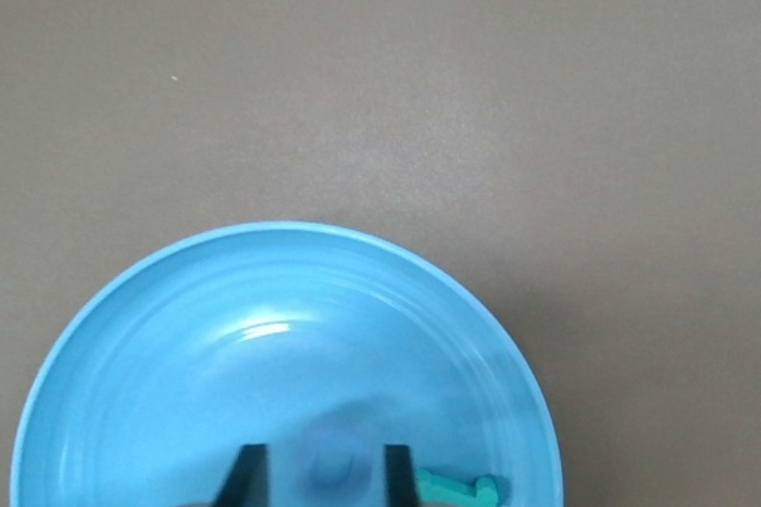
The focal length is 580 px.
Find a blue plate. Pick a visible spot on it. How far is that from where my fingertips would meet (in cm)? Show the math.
Where the fingertips would meet: pixel (323, 476), depth ~ 16.4 cm
Blue plate: pixel (317, 342), depth ~ 22.5 cm
Forward = object depth - fingertip depth = 22.5 - 16.4 = 6.1 cm
Right of the fingertips ~ -0.6 cm
Down from the fingertips ~ -3.0 cm
Straight-line distance = sqrt(forward**2 + right**2 + down**2) = sqrt(6.1**2 + (-0.6)**2 + (-3.0)**2) = 6.8 cm
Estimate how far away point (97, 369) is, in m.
0.216
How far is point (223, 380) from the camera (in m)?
0.226
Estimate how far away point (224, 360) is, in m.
0.226
